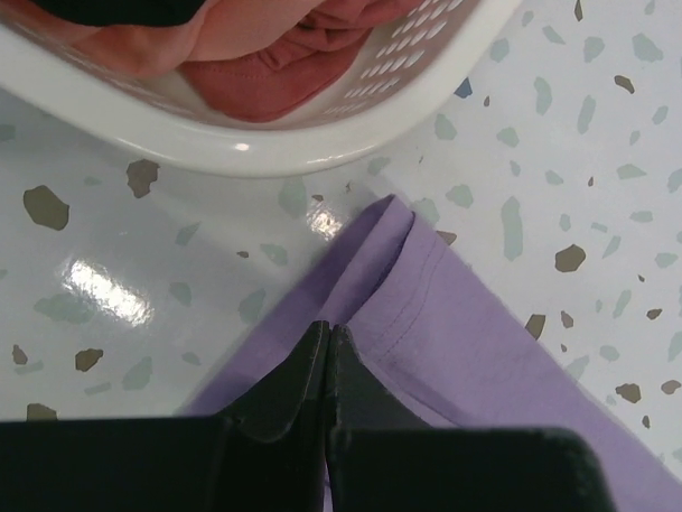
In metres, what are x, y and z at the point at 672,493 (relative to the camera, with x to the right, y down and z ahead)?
(0.203, 0.145, 0.256)

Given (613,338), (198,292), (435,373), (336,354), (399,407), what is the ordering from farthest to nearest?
1. (613,338)
2. (435,373)
3. (198,292)
4. (336,354)
5. (399,407)

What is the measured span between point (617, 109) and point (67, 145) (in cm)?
26.2

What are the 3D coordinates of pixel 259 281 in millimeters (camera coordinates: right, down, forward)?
(-37, 12, 198)

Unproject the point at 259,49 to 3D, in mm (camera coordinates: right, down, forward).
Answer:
(-29, -73, 155)

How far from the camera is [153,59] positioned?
144mm

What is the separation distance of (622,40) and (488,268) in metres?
0.137

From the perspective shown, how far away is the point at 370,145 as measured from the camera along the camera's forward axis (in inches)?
4.47

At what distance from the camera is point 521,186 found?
0.218 meters

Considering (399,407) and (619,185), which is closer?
(399,407)

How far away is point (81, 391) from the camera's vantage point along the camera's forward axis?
18.8 cm

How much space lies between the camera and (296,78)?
0.178 meters

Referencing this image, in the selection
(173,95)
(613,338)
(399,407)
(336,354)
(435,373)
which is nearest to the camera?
(399,407)

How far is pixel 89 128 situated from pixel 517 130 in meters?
0.188

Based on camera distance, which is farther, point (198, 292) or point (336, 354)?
point (198, 292)

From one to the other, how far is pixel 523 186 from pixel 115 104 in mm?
186

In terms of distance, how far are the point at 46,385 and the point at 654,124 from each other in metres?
0.323

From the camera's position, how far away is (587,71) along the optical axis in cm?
21.9

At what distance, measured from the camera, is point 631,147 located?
22.8 cm

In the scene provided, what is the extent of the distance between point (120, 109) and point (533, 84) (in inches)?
7.56

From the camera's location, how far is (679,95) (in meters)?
0.230

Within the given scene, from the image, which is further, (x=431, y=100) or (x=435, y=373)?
(x=435, y=373)

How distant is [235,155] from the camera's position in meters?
0.107
